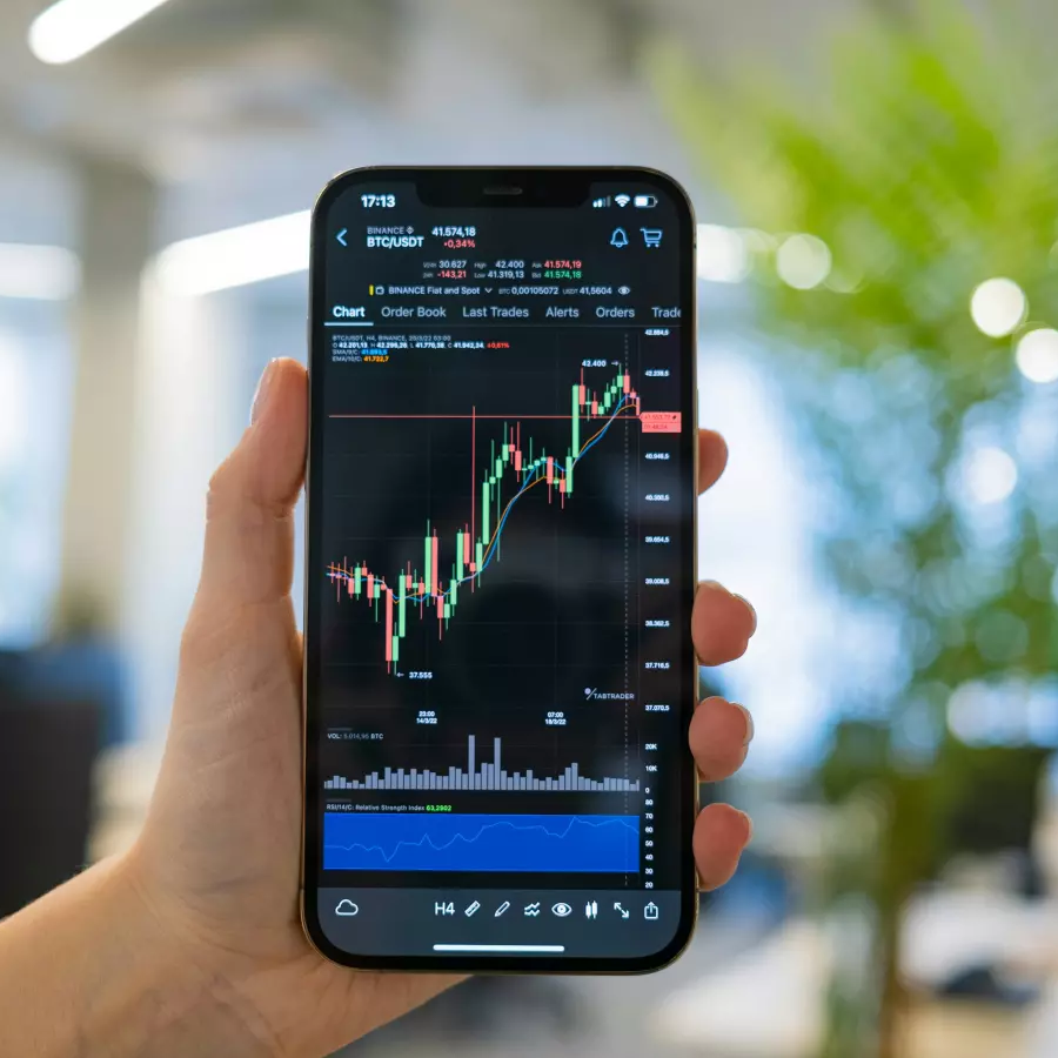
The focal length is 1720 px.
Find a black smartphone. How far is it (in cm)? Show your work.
Location: (499, 569)
Edges: (499, 969), (504, 174)
Apparent span = sqrt((504 - 499)**2 + (969 - 174)**2) = 795 px
Physical span ~ 16.0 cm
Distance = focal length * physical span / apparent span = 1720 * 16.0 / 795 = 34.6 cm
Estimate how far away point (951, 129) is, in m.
0.493
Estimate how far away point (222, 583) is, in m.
0.354
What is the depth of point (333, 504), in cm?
34.9
